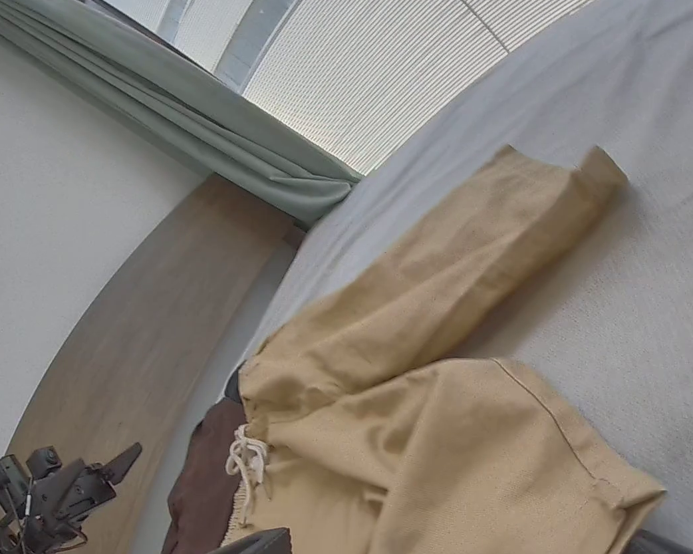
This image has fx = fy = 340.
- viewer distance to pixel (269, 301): 1.280 meters
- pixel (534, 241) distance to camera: 0.158 meters
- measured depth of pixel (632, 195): 0.151 meters
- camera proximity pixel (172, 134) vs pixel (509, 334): pixel (509, 334)
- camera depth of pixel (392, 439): 0.167 meters
